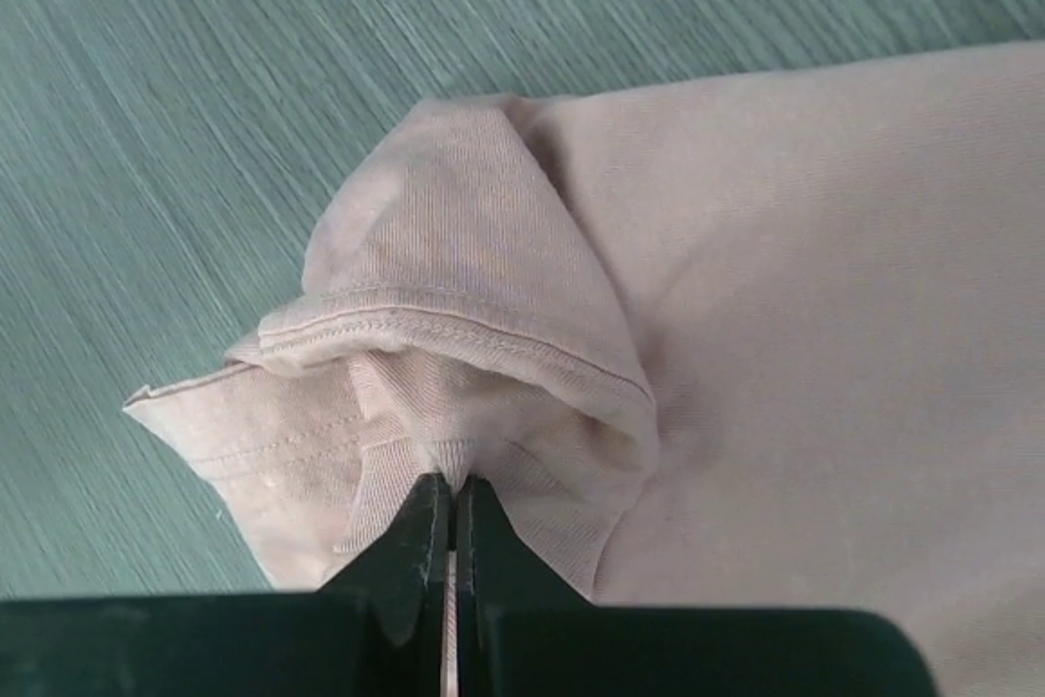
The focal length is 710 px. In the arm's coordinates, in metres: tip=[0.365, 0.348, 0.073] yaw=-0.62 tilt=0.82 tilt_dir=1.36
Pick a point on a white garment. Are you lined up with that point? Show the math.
White garment: pixel (722, 318)
Going straight down, the gripper lands at: (536, 448)
Error right in the image ≈ 0.049 m
Error up in the image ≈ 0.036 m
Image right, in the arm's axes = (cos(yaw), sin(yaw)) = (cos(-0.62), sin(-0.62)) = (0.814, -0.581)
Image up, in the arm's axes = (-sin(yaw), cos(yaw)) = (0.581, 0.814)
Move = error right × image right + error up × image up = 0.049 × (0.814, -0.581) + 0.036 × (0.581, 0.814) = (0.061, 0.001) m
New position = tip + move = (0.365, 0.348) + (0.061, 0.001) = (0.426, 0.349) m
Length of the move = √(0.061² + 0.001²) = 0.061 m
Lined up (within 0.02 m)? 0.061 ≥ 0.02, so no
